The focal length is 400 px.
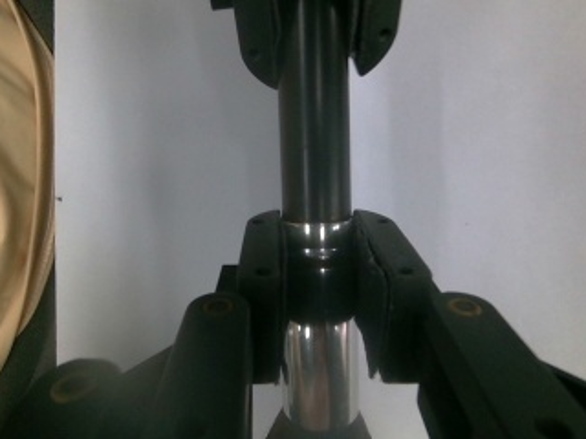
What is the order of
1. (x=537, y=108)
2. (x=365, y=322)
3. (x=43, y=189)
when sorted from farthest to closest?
(x=43, y=189) > (x=537, y=108) > (x=365, y=322)

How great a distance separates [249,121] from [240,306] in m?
0.110

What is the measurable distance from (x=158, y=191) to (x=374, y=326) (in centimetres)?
12.0

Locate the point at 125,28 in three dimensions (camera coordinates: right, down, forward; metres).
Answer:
(-0.071, -0.081, 0.165)

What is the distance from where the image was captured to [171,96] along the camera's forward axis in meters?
0.165

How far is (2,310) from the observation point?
20.8 centimetres

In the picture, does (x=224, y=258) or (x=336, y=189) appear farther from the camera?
(x=224, y=258)

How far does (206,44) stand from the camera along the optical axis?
16.3 cm

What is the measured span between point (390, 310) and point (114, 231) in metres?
0.136

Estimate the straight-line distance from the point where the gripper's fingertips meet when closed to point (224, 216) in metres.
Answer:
0.063

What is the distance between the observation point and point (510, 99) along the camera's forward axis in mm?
158

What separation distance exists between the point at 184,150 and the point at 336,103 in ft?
0.335

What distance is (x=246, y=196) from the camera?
0.165 m

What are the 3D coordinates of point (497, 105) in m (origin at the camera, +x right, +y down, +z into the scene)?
(0.080, -0.045, 0.158)

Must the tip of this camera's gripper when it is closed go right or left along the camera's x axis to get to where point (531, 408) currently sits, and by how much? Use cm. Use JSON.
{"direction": "right", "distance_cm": 2.3}

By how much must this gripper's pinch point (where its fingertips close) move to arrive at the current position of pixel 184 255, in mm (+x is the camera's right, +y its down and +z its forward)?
(-52, 9, 54)

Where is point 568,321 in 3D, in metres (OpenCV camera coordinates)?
(0.109, 0.040, 0.160)

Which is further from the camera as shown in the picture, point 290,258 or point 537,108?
point 537,108

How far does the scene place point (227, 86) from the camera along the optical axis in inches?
6.43

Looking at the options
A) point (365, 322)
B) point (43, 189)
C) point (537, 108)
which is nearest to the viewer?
point (365, 322)

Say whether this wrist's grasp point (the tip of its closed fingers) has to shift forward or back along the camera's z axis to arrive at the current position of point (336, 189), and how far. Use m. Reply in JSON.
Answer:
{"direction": "back", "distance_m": 0.029}

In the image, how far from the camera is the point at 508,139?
0.158 meters

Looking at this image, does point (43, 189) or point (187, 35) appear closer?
point (187, 35)

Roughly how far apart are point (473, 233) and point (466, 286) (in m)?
0.022

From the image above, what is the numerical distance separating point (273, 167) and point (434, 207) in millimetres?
67

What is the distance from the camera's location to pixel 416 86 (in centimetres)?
15.9

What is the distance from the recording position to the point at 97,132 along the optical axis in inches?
6.58
